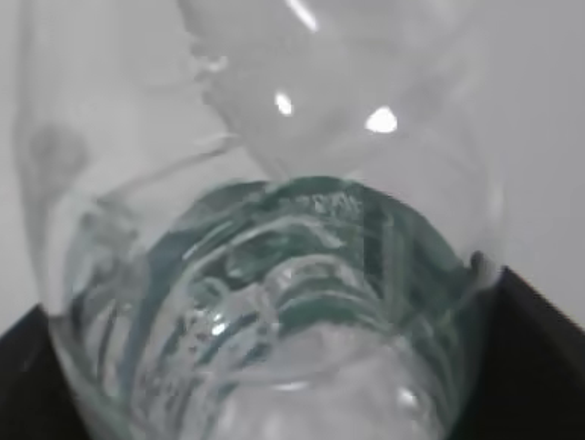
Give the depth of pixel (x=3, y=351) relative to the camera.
Pixel (x=3, y=351) sits about 9.3 cm away.
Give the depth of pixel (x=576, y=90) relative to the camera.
Pixel (x=576, y=90) sits about 33.5 cm away.
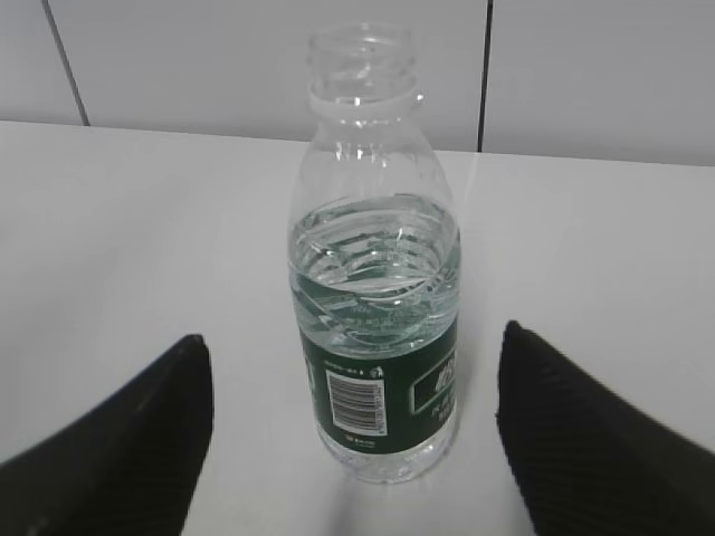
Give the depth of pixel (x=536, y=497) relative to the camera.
Pixel (x=536, y=497) sits about 10.1 cm away.
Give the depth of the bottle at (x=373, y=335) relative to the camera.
The bottle at (x=373, y=335) sits about 17.8 cm away.
